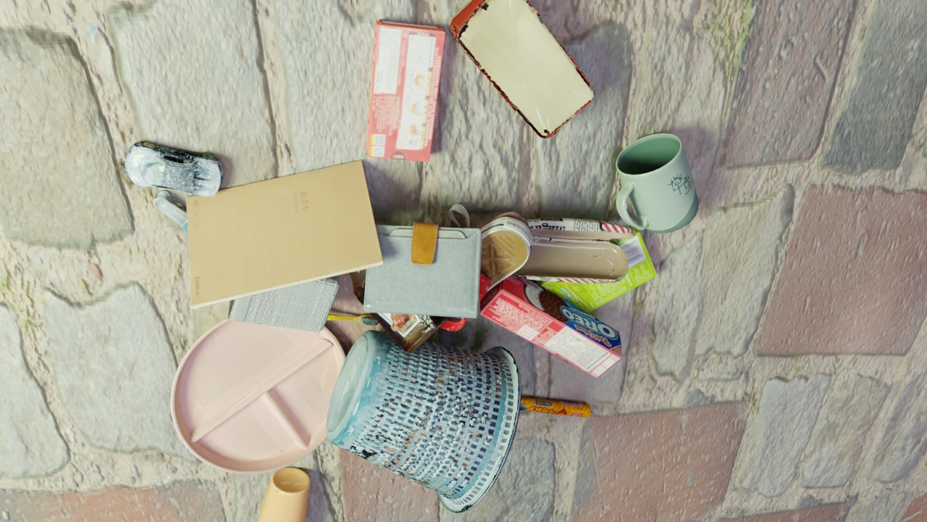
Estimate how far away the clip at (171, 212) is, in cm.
78.2
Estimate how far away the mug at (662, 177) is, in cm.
84.6
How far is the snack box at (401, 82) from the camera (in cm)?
75.9
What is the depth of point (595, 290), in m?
0.925
